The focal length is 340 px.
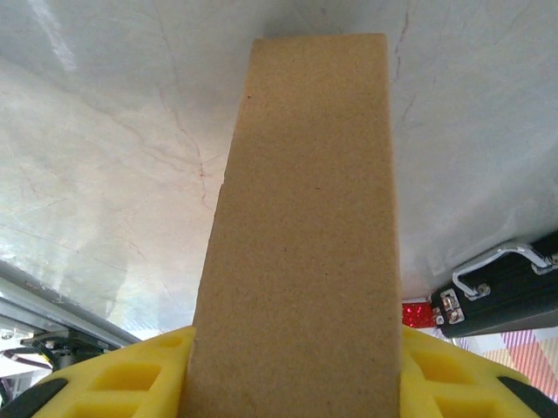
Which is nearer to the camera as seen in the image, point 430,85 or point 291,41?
point 291,41

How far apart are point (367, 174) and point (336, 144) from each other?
0.01 meters

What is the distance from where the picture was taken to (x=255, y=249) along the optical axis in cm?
7.9

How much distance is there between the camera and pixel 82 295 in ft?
1.07

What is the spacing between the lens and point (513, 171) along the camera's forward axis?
21.7 centimetres

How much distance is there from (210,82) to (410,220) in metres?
0.20

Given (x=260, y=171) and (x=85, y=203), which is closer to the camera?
(x=260, y=171)

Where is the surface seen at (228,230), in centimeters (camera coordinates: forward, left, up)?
(8.2, 1.1, -0.5)

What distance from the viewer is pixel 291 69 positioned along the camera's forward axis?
10.0cm

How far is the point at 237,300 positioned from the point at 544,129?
0.20 m

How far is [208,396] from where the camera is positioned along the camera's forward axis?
6.7 cm

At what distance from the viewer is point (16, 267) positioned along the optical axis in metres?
0.25

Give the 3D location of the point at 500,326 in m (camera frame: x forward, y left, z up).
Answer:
(0.403, -0.269, -0.139)

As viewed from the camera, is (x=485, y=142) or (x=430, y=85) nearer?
(x=430, y=85)

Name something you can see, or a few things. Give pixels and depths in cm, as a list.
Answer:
- case (510, 292): 36.3 cm
- box (305, 218): 8.0 cm

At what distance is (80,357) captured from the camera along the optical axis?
70 millimetres

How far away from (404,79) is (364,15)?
37 millimetres

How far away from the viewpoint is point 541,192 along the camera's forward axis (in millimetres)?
248
